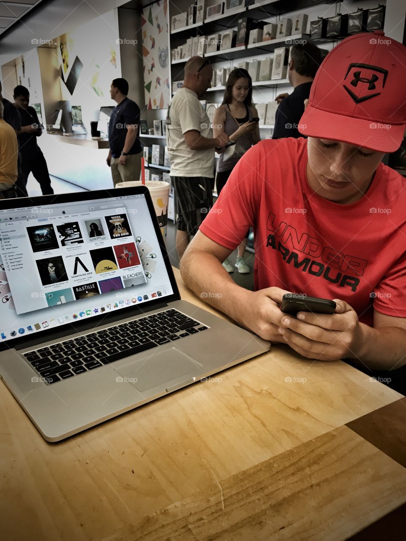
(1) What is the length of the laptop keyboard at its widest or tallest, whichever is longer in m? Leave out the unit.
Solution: 0.24
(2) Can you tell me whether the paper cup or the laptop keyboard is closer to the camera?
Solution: laptop keyboard
